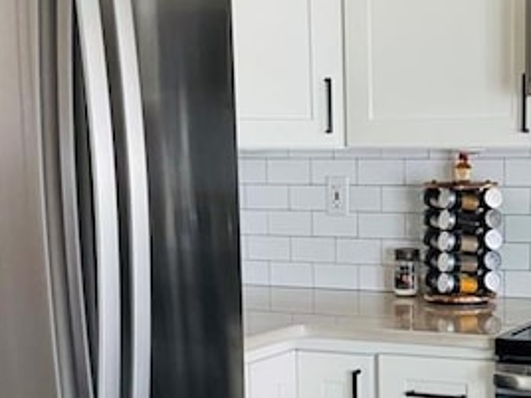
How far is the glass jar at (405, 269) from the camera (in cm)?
320.9
